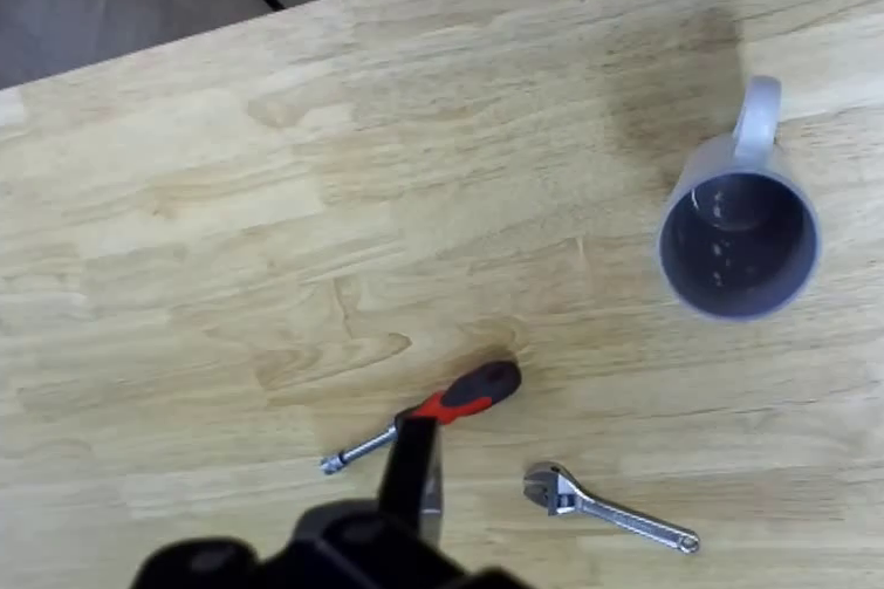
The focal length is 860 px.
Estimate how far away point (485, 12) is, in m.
0.549
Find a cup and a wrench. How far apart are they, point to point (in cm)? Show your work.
Cup: at (737, 239), depth ≈ 54.8 cm
Wrench: at (549, 485), depth ≈ 68.0 cm
Difference across the image ≈ 21.2 cm
Depth difference = 68.0 - 54.8 = 13.2 cm
Straight-line distance = √(difference across the image² + depth difference²) = √(21.2² + 13.2²) = 25.0 cm
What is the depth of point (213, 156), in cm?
63.5
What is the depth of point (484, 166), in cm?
59.2
